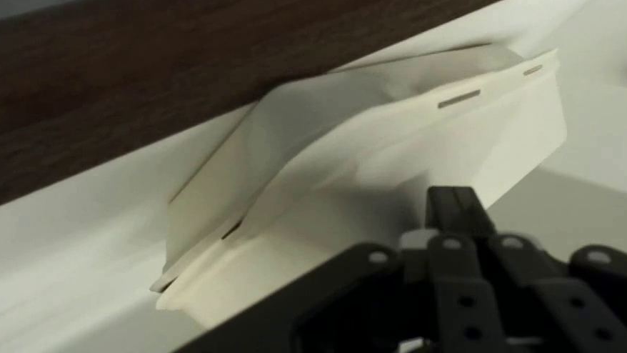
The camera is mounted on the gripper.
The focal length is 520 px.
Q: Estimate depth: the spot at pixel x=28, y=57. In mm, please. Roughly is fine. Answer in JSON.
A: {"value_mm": 168}
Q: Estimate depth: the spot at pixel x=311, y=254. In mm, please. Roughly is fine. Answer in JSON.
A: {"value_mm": 190}
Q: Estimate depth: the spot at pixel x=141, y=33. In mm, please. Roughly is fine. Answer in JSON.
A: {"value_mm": 180}
